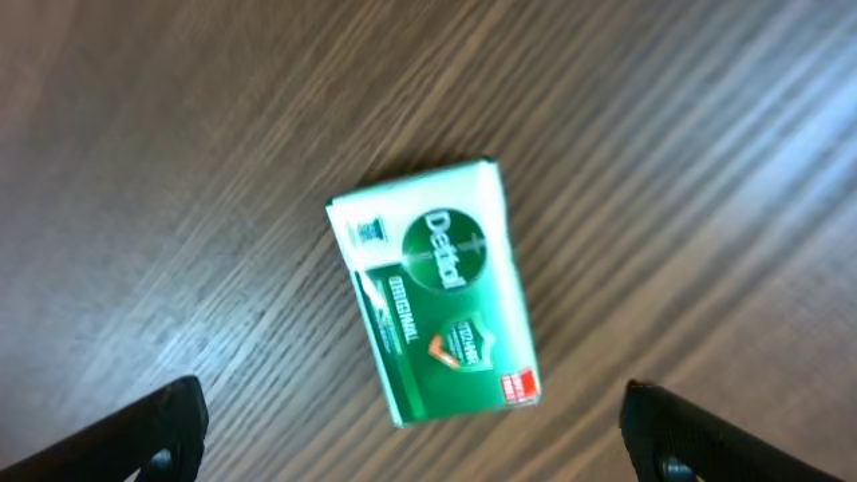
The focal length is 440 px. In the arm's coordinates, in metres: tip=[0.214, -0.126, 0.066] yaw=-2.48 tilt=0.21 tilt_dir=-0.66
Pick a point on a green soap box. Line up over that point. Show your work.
Green soap box: pixel (435, 308)
Spot straight below the gripper: (433, 309)
Error right in the image ≈ 0.001 m
Error up in the image ≈ -0.001 m
Image right, in the arm's axes = (cos(yaw), sin(yaw)) = (cos(-2.48), sin(-2.48)) = (-0.789, -0.614)
Image up, in the arm's axes = (-sin(yaw), cos(yaw)) = (0.614, -0.789)
Move = error right × image right + error up × image up = 0.001 × (-0.789, -0.614) + (-0.001) × (0.614, -0.789) = (-0.001, 0.000) m
New position = tip + move = (0.214, -0.126) + (-0.001, 0.000) = (0.213, -0.126) m
Length of the move = √((-0.001)² + 0.000²) = 0.001 m
Lined up already (within 0.02 m)? 0.001 < 0.02, so yes
